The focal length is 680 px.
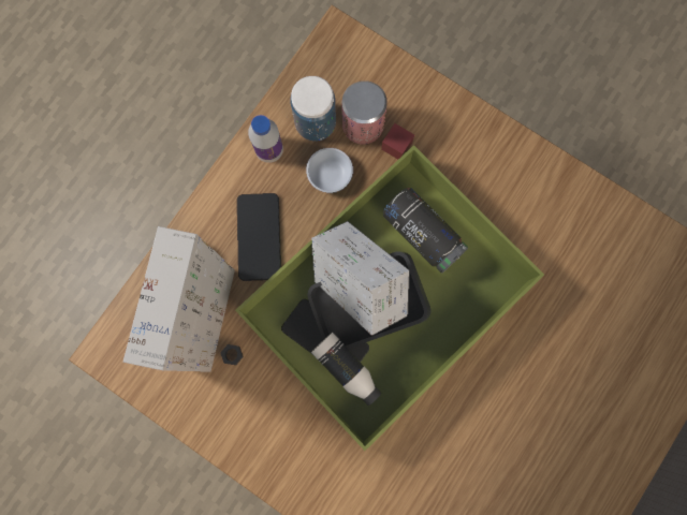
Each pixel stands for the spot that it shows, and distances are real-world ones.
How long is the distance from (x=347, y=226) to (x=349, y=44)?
1.209 feet

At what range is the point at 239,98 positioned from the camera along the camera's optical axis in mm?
2114

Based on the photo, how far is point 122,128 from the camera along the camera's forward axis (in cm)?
209.9

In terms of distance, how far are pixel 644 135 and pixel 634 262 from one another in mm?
1072

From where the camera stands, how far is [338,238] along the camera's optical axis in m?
1.082

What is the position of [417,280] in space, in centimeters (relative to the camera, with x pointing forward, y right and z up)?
(106.8, 11.5, -3.6)

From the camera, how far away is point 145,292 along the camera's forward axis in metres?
0.864

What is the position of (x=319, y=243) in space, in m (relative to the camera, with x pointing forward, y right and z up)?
(1.075, -0.038, 0.023)

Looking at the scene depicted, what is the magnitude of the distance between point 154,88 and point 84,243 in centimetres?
52.3

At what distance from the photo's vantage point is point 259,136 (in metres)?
1.108

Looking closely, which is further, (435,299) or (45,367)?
(45,367)

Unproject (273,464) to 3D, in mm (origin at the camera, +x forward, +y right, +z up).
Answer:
(1123, -116, -340)

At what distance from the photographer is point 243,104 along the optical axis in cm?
211.0

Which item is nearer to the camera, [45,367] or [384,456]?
[384,456]

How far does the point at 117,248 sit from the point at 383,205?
1125 millimetres

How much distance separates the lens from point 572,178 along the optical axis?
1203 millimetres

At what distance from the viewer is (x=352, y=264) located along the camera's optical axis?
3.385 feet

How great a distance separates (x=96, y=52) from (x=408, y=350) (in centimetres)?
155.2

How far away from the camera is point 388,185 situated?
47.22 inches

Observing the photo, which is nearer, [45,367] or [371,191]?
[371,191]

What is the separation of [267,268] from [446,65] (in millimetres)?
1226
